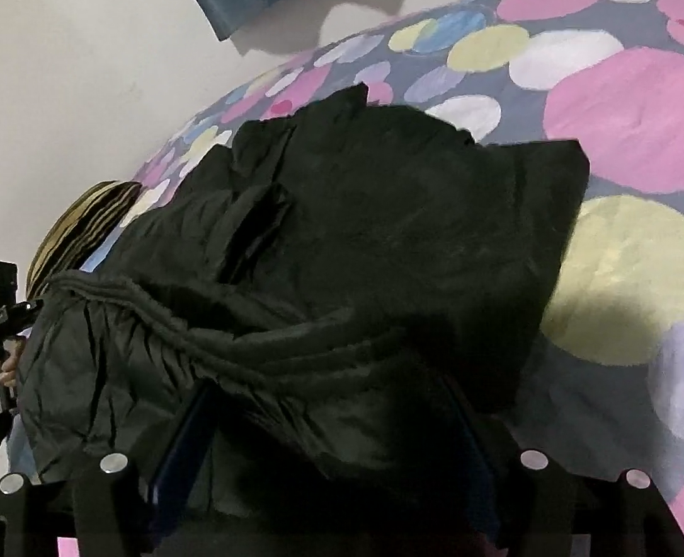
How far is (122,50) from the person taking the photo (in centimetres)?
101.0

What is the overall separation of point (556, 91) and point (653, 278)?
0.619ft

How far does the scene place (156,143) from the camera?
49.83 inches

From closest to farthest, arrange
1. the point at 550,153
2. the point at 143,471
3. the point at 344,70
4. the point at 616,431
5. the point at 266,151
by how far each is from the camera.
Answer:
the point at 143,471 < the point at 616,431 < the point at 550,153 < the point at 266,151 < the point at 344,70

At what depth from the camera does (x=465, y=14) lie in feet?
1.40

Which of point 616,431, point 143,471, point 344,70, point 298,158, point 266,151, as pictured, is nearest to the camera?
point 143,471

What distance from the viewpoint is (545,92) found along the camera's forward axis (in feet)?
0.83

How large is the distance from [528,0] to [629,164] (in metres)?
0.35

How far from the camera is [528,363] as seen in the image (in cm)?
14.7

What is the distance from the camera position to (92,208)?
0.75 metres

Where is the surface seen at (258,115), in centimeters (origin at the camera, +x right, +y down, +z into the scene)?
(-14.2, -28.3, 61.9)

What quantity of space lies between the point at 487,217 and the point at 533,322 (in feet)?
0.18

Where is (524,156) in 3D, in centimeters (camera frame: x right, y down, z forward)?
(9.5, -6.3, 17.8)

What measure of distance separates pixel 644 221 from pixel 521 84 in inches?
7.34

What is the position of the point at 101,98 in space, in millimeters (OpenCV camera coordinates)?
(-833, -641, 1058)

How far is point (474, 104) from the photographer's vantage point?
0.978 ft

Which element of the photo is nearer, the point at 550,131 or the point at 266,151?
the point at 550,131

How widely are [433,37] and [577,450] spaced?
19.49 inches

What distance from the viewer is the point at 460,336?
5.17 inches

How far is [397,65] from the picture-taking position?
43.7 centimetres

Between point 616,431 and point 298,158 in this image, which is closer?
point 616,431

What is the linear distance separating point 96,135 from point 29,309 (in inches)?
38.53

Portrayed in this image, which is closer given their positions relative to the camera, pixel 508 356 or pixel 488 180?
pixel 508 356
